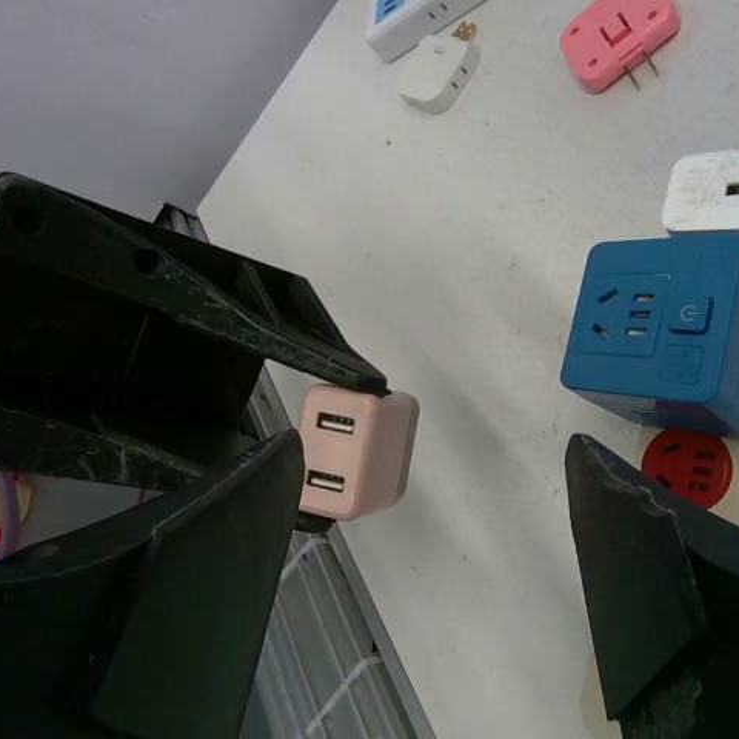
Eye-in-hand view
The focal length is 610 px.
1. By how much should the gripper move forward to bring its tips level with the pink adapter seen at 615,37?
About 0.306 m.
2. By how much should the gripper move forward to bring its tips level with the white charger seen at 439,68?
About 0.398 m.
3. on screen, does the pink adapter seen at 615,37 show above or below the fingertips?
Above.
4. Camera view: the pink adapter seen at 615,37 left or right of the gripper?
Right.
